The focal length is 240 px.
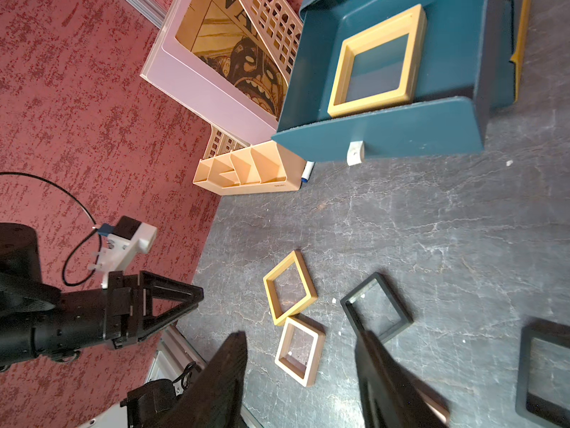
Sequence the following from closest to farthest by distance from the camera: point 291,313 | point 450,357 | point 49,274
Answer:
1. point 450,357
2. point 291,313
3. point 49,274

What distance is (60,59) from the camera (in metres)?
0.533

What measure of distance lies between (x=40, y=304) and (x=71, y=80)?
1.720ft

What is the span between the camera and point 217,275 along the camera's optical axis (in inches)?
24.55

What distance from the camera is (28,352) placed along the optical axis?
23.9cm

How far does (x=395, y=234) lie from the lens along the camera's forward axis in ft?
1.121

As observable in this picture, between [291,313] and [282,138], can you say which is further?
[291,313]

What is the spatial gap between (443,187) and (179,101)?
1.490 ft

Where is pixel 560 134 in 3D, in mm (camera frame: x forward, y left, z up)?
(248, -307, 82)

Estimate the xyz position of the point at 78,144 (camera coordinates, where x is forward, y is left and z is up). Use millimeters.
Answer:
(563, 467, 148)

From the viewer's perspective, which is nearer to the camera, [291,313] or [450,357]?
[450,357]

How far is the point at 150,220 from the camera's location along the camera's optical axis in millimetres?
676

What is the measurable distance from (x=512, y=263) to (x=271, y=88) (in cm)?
45.0

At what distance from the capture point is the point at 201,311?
62.1 centimetres

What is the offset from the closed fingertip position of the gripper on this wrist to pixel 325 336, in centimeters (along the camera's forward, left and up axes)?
(27.3, -5.7, -12.6)

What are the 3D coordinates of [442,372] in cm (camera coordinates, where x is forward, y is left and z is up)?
(26.0, -17.6, -16.4)

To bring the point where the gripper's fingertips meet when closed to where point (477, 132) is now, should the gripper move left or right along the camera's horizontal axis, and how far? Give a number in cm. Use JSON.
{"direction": "right", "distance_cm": 12.4}

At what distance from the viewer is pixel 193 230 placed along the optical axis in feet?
2.491

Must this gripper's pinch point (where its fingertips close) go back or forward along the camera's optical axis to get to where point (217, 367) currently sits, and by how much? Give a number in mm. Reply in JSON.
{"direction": "back", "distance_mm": 20}

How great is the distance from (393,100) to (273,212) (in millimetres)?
367

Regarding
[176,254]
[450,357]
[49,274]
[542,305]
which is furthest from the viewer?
[176,254]

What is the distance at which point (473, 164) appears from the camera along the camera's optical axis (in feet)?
0.979

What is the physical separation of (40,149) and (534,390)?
85.1 cm

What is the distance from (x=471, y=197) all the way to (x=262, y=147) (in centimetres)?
37.5

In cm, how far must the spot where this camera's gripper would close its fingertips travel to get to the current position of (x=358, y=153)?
16.1

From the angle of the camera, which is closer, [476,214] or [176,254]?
[476,214]

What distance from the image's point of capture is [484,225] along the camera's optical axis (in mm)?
272
